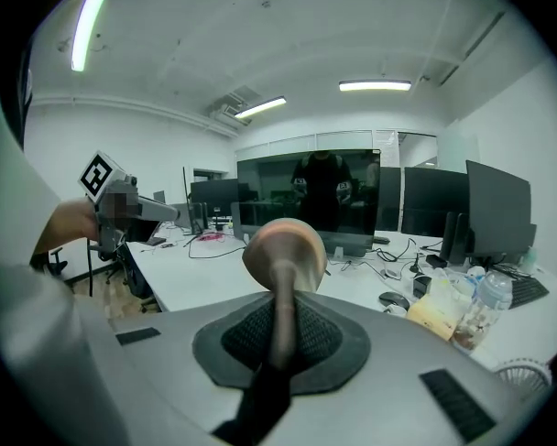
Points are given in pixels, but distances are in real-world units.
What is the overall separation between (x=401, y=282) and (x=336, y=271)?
0.821ft

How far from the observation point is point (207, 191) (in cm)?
130.4

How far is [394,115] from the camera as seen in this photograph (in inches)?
68.81

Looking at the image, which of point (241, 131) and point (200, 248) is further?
point (241, 131)

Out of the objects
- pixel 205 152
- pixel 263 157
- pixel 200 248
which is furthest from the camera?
pixel 205 152

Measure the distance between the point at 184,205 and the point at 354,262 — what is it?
4.957 feet

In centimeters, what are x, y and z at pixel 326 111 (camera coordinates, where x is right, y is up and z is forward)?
(99.0, 238.5, 235.5)

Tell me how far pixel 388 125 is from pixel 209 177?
4.544 metres

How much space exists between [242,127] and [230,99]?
0.856 meters

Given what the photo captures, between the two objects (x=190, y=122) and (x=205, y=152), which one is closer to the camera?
(x=190, y=122)

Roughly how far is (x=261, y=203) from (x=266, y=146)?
10.401 feet

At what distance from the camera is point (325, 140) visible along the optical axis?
8.375 ft

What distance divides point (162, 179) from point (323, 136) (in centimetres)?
351.9

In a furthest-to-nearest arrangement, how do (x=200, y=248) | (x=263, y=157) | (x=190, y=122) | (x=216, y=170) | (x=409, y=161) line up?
(x=216, y=170) → (x=190, y=122) → (x=409, y=161) → (x=200, y=248) → (x=263, y=157)

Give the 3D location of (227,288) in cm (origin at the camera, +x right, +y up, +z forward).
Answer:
(-17.4, -22.3, 43.1)

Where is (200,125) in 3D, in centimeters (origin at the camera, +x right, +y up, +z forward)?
(-187.5, 229.9, 263.6)

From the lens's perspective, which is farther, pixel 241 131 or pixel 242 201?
pixel 241 131

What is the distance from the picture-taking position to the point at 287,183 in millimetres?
553

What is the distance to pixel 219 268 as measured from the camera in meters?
0.562

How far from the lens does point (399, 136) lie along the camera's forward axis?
1.857 meters

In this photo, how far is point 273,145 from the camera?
10.225ft

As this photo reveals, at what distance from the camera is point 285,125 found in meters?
2.855

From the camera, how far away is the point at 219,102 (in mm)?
2695
